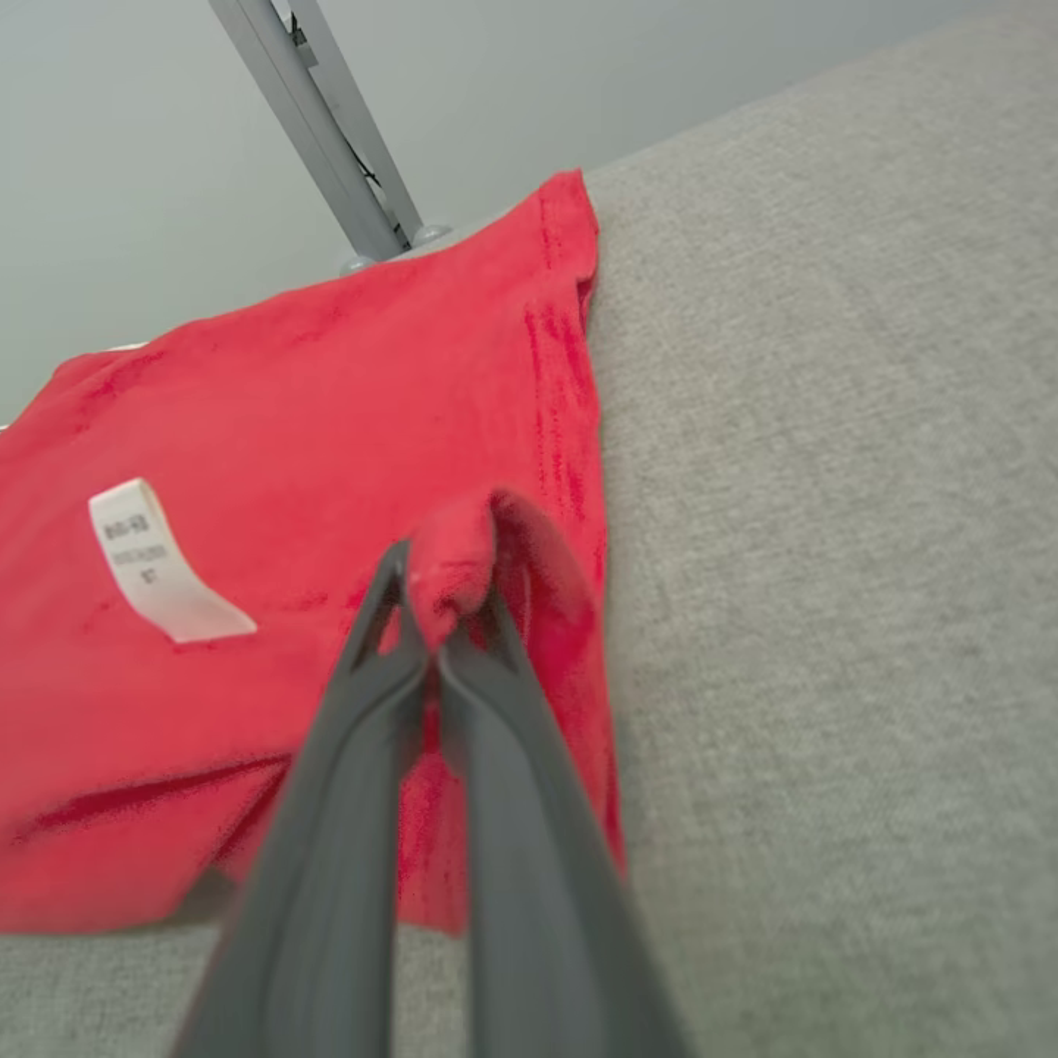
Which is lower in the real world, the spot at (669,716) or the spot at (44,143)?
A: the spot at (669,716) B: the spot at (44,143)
A
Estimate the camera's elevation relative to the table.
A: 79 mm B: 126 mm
B
